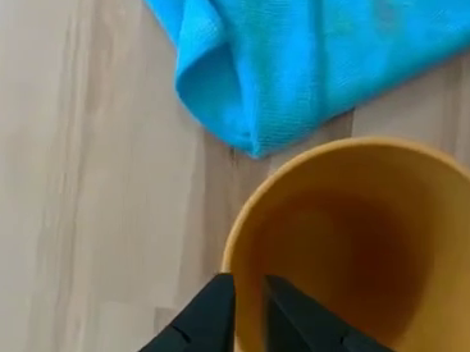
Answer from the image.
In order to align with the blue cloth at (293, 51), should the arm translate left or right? I'm going with right.
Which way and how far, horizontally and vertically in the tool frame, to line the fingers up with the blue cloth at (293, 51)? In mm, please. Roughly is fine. You'd move 31mm right and 66mm up.
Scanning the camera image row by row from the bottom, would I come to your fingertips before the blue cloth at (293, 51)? Yes.
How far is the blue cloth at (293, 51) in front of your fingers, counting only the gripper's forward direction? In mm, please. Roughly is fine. 140mm along the approach axis.
